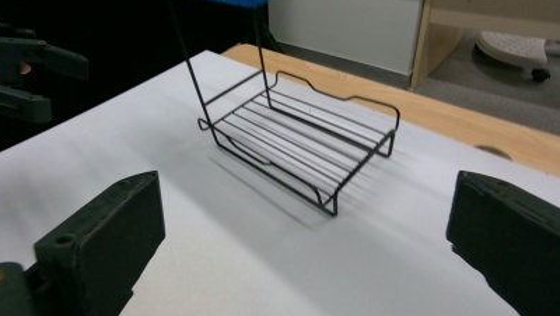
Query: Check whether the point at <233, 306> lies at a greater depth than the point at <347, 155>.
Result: no
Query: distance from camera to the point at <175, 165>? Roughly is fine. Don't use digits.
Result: four hundred millimetres
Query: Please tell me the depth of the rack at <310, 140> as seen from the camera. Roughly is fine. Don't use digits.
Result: four hundred millimetres
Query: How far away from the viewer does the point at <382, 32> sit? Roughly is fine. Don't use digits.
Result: one thousand four hundred thirty-three millimetres
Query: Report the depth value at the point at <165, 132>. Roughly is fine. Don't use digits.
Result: four hundred fifty-eight millimetres
